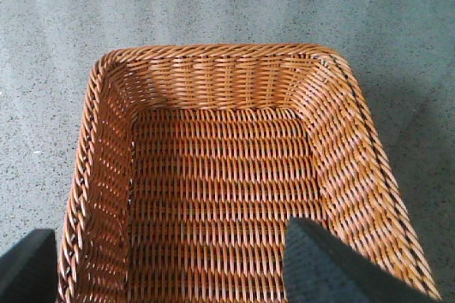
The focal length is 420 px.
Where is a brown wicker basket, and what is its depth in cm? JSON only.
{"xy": [104, 127], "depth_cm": 37.3}
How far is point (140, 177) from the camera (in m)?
0.39
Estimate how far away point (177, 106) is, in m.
0.44
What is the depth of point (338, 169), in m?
0.36
